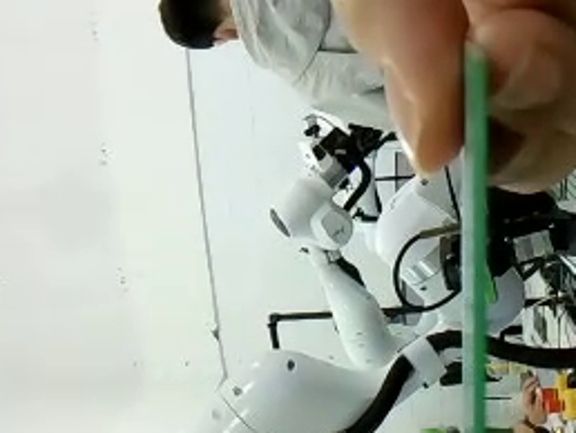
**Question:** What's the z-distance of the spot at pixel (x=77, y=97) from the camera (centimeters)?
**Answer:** 476.7

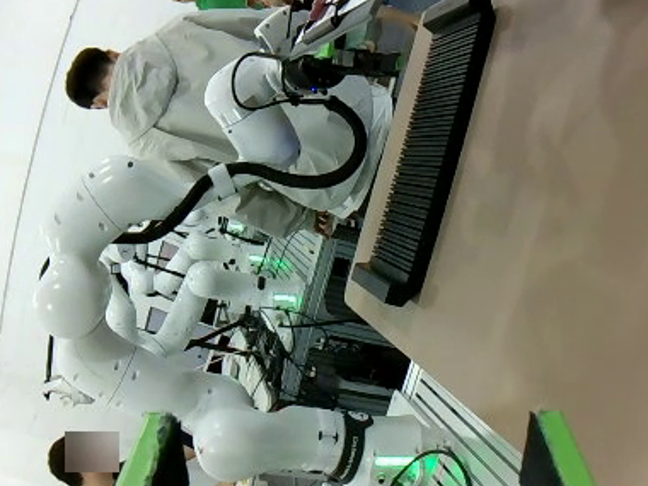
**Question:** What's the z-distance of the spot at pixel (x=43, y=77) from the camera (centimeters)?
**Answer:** 441.0

